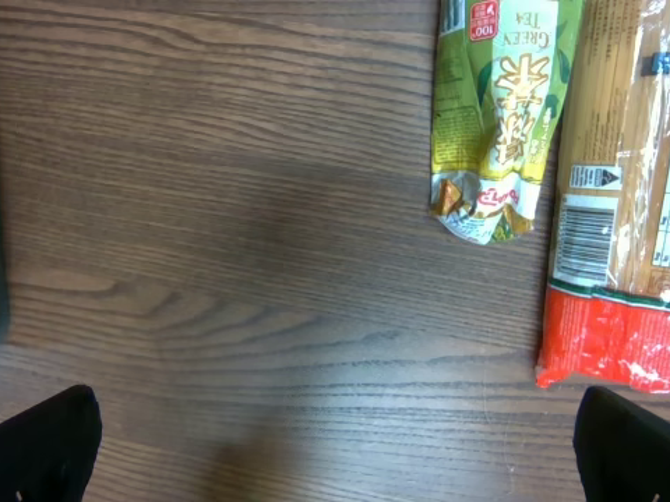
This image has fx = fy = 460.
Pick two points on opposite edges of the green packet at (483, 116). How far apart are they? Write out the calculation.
Physical span ≈ 6.2 cm
Endpoints: (432, 112), (556, 124)
Span in pixels = √((556 - 432)² + (124 - 112)²) = 125 px
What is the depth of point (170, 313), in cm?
29.7
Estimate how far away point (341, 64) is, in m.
0.245
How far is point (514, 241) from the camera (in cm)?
25.4
